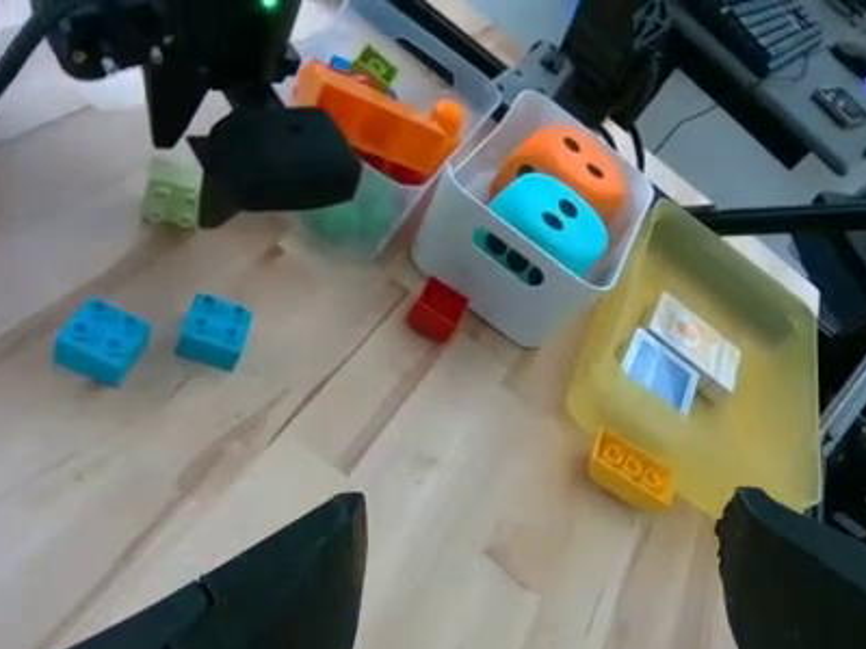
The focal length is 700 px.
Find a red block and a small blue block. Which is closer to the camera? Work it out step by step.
Red block: pixel (440, 306), depth ≈ 47.2 cm
Small blue block: pixel (215, 332), depth ≈ 37.5 cm
Comparison: 37.5 < 47.2
Closer to the camera: small blue block
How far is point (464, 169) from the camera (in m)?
0.53
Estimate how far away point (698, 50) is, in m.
1.01
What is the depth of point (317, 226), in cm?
47.3
